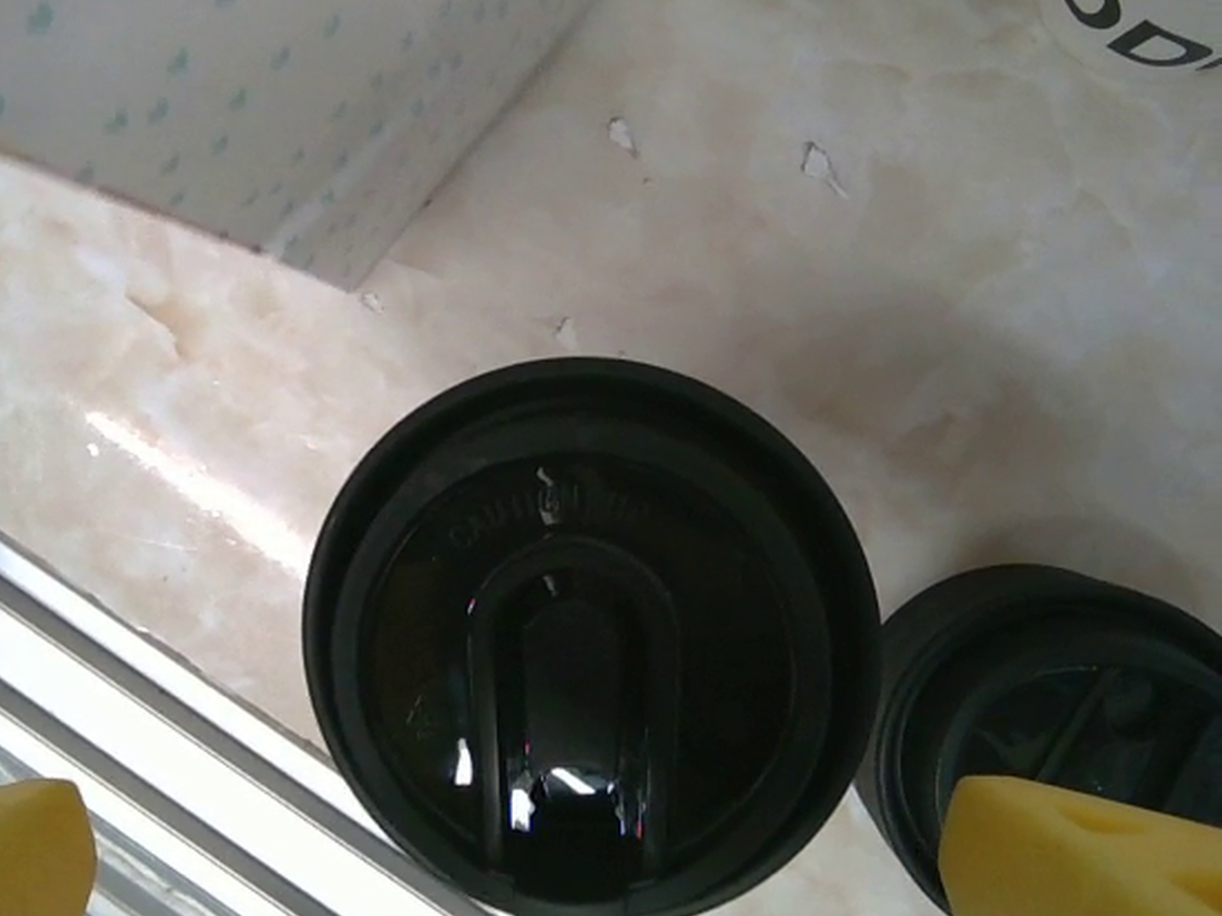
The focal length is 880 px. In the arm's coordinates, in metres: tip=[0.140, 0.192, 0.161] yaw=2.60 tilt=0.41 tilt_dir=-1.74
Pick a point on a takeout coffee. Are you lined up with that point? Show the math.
Takeout coffee: pixel (579, 639)
Going straight down, the gripper lands at: (547, 733)
Error right in the picture ≈ 0.005 m
Error up in the picture ≈ 0.013 m
Picture right, in the arm's axes = (cos(yaw), sin(yaw)) = (cos(2.60), sin(2.60)) = (-0.857, 0.516)
Picture up, in the arm's axes = (-sin(yaw), cos(yaw)) = (-0.516, -0.857)
Move = error right * picture right + error up * picture up = 0.005 * (-0.857, 0.516) + 0.013 * (-0.516, -0.857) = (-0.011, -0.009) m
Goal = tip + move = (0.140, 0.192) + (-0.011, -0.009) = (0.129, 0.183) m
Distance to move = sqrt((-0.011)^2 + (-0.009)^2) = 0.014 m
Lined up (within 0.02 m)? 0.014 < 0.02, so yes
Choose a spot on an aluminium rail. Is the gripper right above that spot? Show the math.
Aluminium rail: pixel (69, 684)
Going straight down, the gripper lands at: (547, 733)
Error right in the picture ≈ -0.162 m
Error up in the picture ≈ -0.036 m, ignoring height (the point only appears above the landing spot because of the viewpoint)
Picture right, in the arm's axes = (cos(yaw), sin(yaw)) = (cos(2.60), sin(2.60)) = (-0.857, 0.516)
Picture up, in the arm's axes = (-sin(yaw), cos(yaw)) = (-0.516, -0.857)
Move = error right * picture right + error up * picture up = -0.162 * (-0.857, 0.516) + (-0.036) * (-0.516, -0.857) = (0.157, -0.053) m
Goal = tip + move = (0.140, 0.192) + (0.157, -0.053) = (0.297, 0.139) m
Distance to move = sqrt(0.157^2 + (-0.053)^2) = 0.166 m
Lined up (within 0.02 m)? 0.166 >= 0.02, so no
